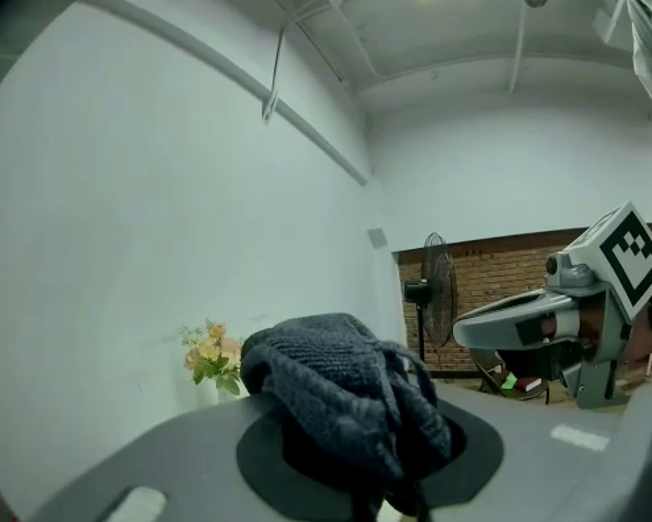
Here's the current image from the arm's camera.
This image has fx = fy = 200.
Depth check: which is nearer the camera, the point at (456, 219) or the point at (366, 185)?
the point at (456, 219)
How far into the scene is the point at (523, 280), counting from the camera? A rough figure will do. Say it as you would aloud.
one hundred thirty centimetres
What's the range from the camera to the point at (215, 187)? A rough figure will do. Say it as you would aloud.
sixty-eight centimetres
